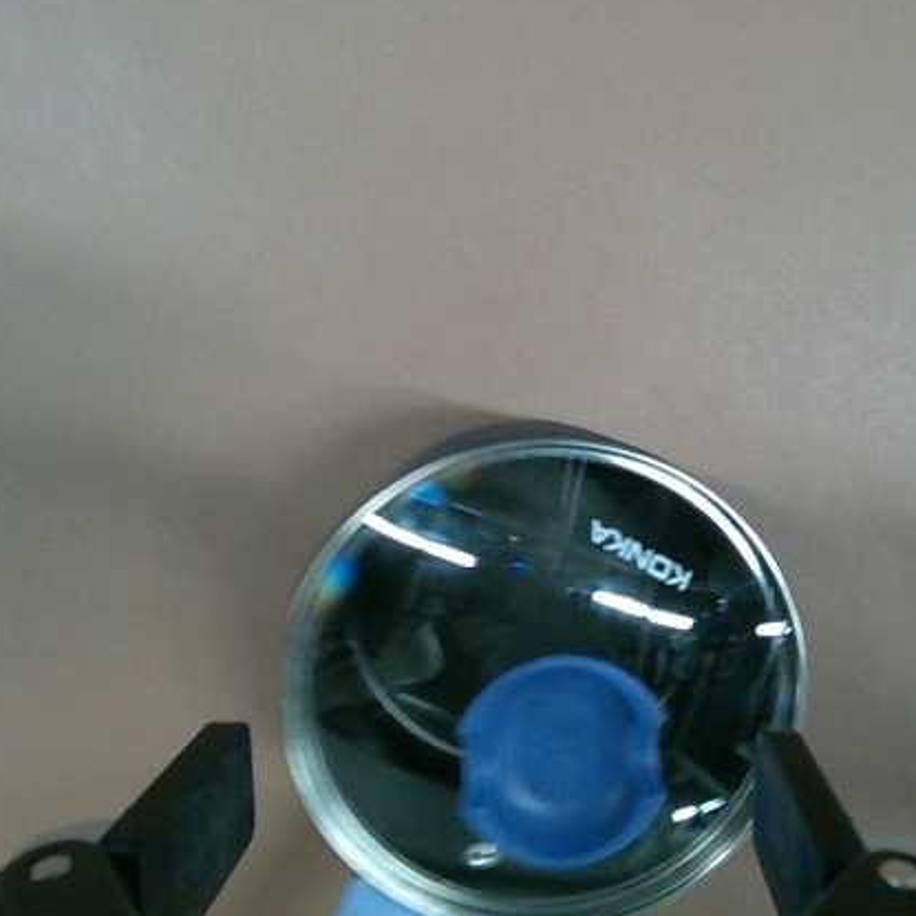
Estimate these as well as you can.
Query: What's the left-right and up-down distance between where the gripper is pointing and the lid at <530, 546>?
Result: Lining up the fingers on the lid at <530, 546> means moving them 1 millimetre right and 23 millimetres up.
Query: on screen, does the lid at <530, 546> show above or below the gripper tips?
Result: The lid at <530, 546> appears above the gripper tips in the frame.
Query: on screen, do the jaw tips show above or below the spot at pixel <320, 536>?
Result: In the image, the jaw tips are below the spot at pixel <320, 536>.
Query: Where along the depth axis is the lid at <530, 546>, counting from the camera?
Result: Measured from the camera, the lid at <530, 546> is 278 millimetres away.
